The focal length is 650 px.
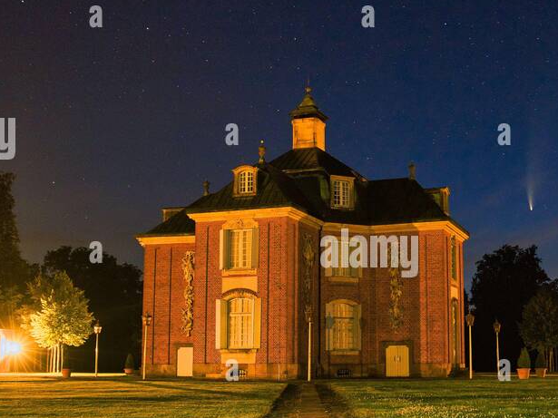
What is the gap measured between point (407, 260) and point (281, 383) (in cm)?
1412

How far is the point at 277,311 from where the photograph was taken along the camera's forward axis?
142 feet

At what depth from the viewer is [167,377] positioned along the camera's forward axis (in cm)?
4866

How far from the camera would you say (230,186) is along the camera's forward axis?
4807 cm

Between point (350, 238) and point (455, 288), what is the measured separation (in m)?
9.10

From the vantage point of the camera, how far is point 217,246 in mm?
46681

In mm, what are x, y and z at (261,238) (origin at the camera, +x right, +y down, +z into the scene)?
(-1063, 2035, 44802)

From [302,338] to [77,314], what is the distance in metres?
25.1

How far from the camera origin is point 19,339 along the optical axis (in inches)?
3063

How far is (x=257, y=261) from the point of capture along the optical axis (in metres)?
44.7

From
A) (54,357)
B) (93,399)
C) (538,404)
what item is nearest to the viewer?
(538,404)

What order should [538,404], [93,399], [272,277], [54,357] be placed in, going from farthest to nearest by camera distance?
[54,357], [272,277], [93,399], [538,404]

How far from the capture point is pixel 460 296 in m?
50.6

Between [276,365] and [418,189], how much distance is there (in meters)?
18.6

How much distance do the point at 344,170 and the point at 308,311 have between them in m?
13.3

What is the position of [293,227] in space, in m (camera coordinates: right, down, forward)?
(1.08, 1.29, 44.73)

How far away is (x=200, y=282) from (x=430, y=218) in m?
17.3

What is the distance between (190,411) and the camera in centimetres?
2020

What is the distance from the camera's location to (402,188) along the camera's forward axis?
5171 centimetres

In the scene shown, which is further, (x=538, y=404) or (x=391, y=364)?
(x=391, y=364)

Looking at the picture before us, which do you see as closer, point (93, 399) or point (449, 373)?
point (93, 399)

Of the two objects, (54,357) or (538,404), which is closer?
(538,404)

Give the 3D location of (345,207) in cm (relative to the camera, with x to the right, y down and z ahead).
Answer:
(517, -10, 5032)
